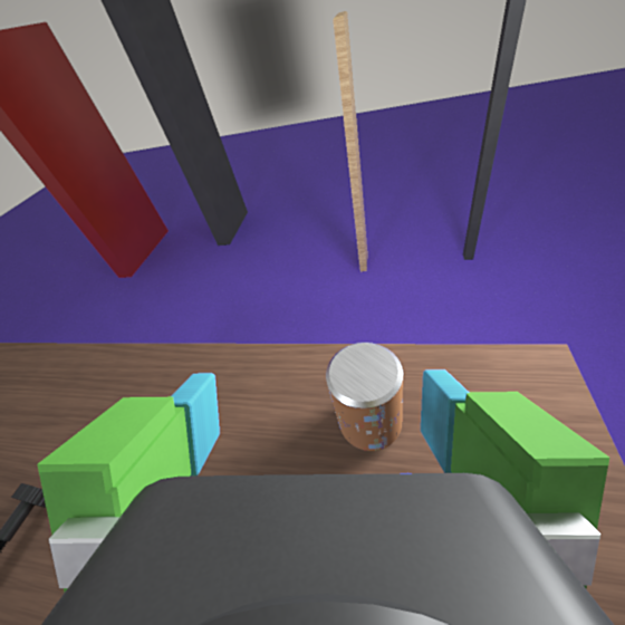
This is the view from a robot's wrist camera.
The camera is separated from the bolt seen at column 21, row 512 by 37 cm.
From the lens, the can seen at column 366, row 394 is about 29 cm away.
The nearer to the camera, of pixel column 506, row 12 and pixel column 518, row 346, is pixel column 518, row 346.
